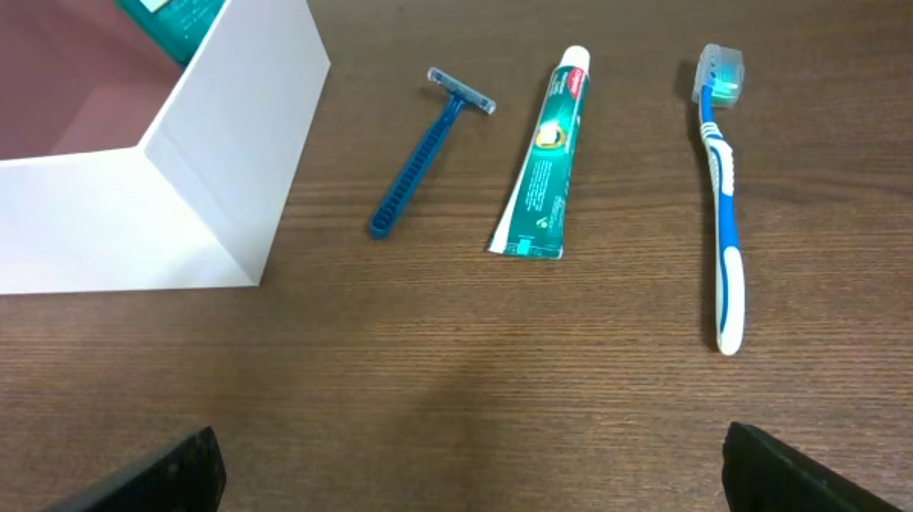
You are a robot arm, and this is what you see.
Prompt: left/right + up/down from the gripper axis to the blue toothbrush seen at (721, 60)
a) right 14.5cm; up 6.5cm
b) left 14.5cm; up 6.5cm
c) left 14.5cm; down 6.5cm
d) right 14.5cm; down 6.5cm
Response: a

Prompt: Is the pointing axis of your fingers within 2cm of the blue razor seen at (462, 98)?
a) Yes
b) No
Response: b

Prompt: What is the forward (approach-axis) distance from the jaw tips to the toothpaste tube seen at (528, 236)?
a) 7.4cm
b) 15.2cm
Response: b

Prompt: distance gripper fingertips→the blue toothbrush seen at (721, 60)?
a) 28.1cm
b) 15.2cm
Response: a

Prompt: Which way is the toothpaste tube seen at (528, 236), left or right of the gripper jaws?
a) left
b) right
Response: b

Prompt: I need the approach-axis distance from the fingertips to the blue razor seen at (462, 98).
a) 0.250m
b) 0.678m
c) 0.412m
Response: a

